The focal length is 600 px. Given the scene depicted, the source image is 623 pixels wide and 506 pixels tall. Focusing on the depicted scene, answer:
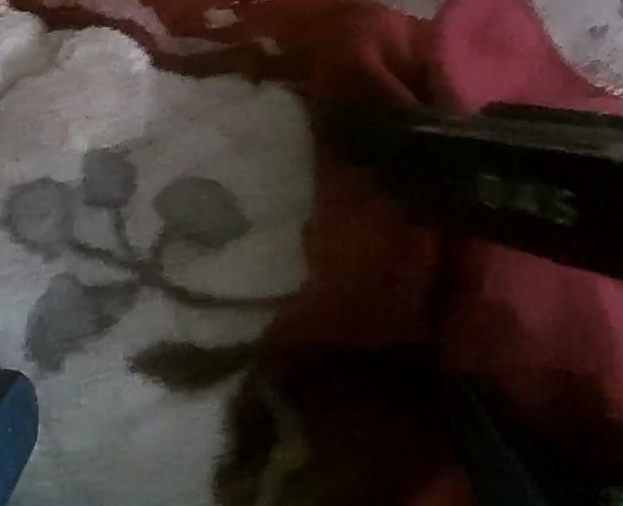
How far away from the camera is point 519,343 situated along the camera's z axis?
146 millimetres

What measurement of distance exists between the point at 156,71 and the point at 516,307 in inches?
5.67

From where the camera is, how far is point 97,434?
0.132 meters

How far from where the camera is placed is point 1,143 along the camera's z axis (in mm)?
156

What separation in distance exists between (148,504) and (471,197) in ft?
0.323

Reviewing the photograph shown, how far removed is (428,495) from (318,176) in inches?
4.24

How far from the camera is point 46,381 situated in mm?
134

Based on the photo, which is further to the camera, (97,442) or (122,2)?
(122,2)

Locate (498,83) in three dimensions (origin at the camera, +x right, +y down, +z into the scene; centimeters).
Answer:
(7.2, -6.3, 21.2)

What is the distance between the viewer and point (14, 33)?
19.6cm

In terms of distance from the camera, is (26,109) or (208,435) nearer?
(208,435)

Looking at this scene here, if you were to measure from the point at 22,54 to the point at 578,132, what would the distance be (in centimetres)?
18.4

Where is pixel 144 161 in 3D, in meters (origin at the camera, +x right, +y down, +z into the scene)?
(-0.052, -0.028, 0.178)

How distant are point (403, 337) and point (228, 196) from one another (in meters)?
0.069

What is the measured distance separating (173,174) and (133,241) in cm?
2.8

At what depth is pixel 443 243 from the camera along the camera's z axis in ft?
0.514

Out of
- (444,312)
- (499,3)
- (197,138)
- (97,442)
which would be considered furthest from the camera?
(499,3)

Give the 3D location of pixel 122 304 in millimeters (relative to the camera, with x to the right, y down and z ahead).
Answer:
(-50, 14, 152)

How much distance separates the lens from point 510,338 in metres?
0.146

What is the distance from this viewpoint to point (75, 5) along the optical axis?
20.3 cm

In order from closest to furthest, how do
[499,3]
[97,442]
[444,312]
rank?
[97,442] → [444,312] → [499,3]

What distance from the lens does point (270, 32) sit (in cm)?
24.7

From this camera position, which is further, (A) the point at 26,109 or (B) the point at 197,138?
(B) the point at 197,138
